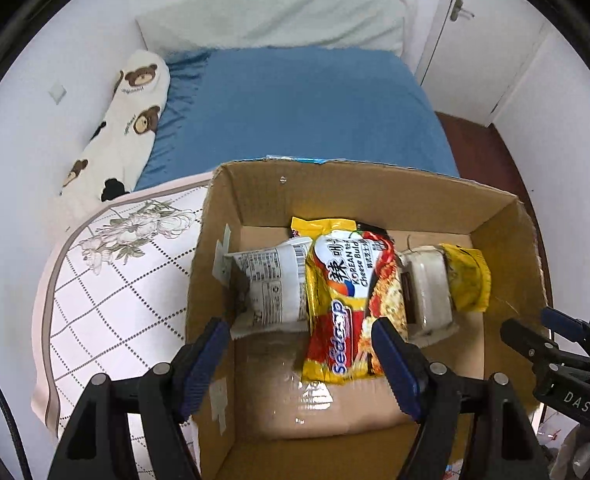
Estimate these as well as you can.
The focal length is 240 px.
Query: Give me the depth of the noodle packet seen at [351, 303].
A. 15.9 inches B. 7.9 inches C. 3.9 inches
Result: B.
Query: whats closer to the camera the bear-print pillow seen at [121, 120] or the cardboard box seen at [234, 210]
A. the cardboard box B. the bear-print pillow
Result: A.
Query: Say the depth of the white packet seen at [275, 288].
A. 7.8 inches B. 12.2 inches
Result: A.
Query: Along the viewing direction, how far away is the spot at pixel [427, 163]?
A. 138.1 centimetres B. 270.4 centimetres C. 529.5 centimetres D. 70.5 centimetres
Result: D.
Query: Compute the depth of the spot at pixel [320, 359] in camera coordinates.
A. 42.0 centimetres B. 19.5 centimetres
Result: B.
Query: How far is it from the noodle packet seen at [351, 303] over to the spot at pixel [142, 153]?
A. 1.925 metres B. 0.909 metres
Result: B.
